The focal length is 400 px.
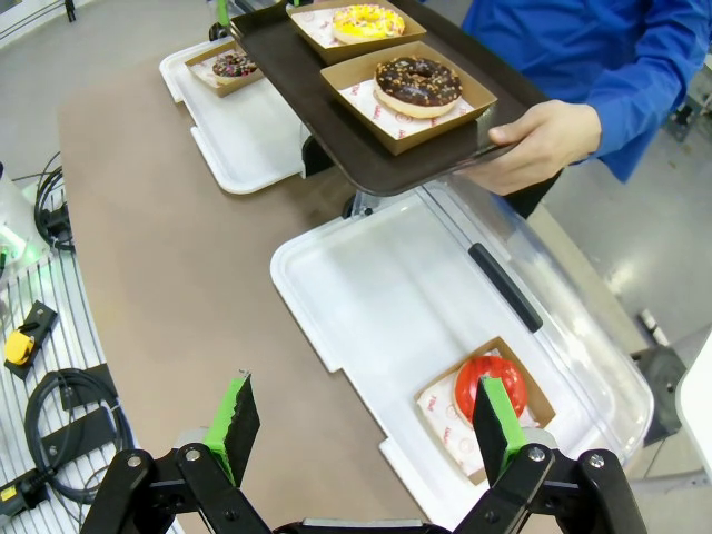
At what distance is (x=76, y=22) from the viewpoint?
233.7 centimetres

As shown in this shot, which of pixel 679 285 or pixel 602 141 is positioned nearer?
pixel 602 141

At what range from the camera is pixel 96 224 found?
1.783 ft

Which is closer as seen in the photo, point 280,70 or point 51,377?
point 280,70

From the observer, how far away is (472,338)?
1.675 ft

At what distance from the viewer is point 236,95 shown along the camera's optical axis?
0.686 metres

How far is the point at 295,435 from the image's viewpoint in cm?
44.1

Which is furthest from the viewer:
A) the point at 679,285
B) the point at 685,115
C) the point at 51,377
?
the point at 685,115

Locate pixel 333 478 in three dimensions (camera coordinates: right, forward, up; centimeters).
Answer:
(-2.6, 42.2, -23.3)

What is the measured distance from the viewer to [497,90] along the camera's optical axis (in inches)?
17.58

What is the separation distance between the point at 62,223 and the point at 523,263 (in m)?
0.860

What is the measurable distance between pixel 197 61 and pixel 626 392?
98.1cm

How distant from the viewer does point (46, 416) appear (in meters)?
0.522

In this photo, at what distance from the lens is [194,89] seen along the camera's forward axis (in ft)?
2.257

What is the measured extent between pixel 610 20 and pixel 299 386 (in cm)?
67.4

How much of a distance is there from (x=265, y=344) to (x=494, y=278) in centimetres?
32.0

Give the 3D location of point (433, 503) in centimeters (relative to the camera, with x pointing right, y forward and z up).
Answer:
(8.7, 39.9, -25.6)

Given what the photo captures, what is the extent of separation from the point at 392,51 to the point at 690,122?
3561mm

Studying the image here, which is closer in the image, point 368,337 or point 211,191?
point 368,337

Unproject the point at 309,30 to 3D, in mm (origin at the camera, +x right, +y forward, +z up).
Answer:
(-59, 443, 309)

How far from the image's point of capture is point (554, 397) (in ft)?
1.580

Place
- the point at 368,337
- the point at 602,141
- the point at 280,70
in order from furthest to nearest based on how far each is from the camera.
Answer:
1. the point at 368,337
2. the point at 280,70
3. the point at 602,141

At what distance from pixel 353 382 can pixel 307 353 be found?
0.070m
